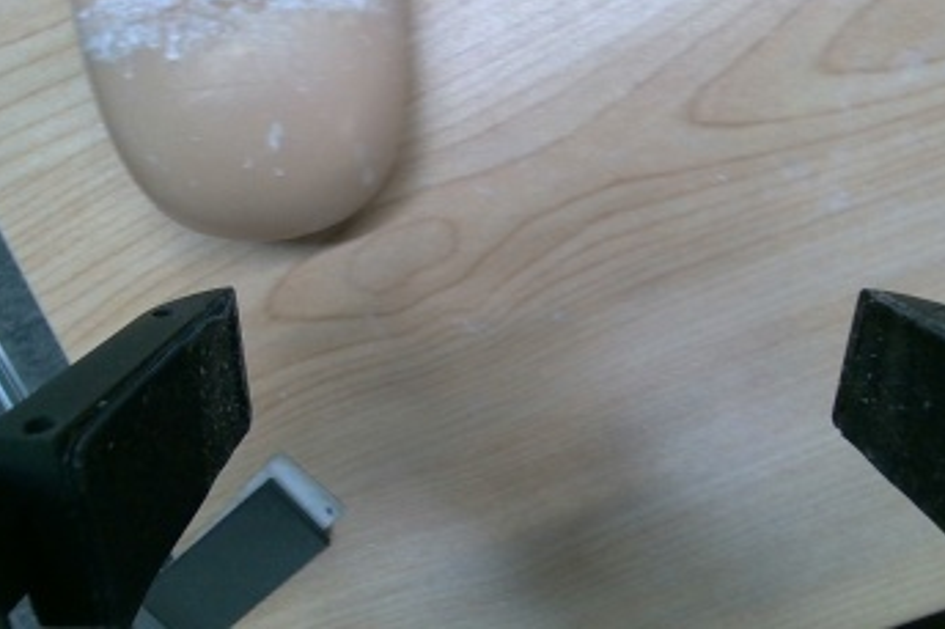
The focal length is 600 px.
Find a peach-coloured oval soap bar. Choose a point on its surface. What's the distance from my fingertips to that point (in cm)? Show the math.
Where the fingertips would meet: at (531, 310), depth ≈ 11.2 cm
Peach-coloured oval soap bar: at (248, 61), depth ≈ 9.7 cm
Ahead = object depth − fingertip depth = 9.7 − 11.2 = -1.5 cm
Right of the fingertips ≈ -4.7 cm
Down from the fingertips ≈ -4.1 cm
Total distance = √(ahead² + right² + down²) = √((-1.5)² + (-4.7)² + (-4.1)²) = 6.4 cm
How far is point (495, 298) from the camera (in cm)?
13.0
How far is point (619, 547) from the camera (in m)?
0.139
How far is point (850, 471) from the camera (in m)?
0.134
